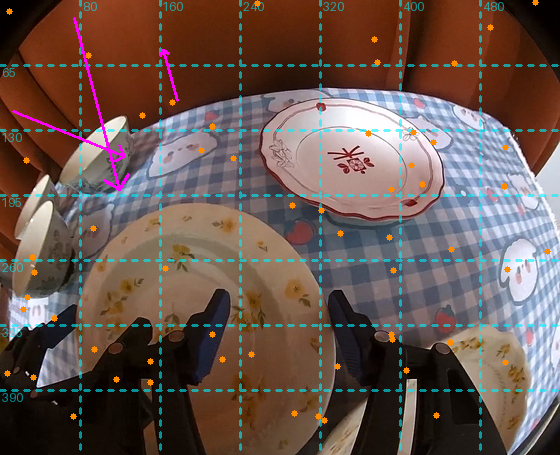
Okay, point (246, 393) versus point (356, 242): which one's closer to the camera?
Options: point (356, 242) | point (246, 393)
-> point (246, 393)
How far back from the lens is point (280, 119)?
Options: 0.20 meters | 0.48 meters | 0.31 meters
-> 0.20 meters
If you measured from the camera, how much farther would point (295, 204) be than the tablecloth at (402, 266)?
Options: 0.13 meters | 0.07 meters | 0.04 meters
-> 0.04 meters
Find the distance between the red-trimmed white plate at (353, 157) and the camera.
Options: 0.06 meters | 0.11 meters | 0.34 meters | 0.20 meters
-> 0.20 meters
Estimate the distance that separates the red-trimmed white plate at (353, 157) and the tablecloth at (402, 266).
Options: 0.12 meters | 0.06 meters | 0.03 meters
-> 0.12 meters
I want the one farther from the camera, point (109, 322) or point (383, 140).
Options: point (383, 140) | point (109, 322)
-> point (383, 140)
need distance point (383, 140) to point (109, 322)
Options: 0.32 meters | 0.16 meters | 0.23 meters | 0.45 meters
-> 0.32 meters
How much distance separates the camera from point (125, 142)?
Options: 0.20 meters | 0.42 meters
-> 0.20 meters
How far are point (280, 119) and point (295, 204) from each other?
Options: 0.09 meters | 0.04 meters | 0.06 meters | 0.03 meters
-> 0.09 meters
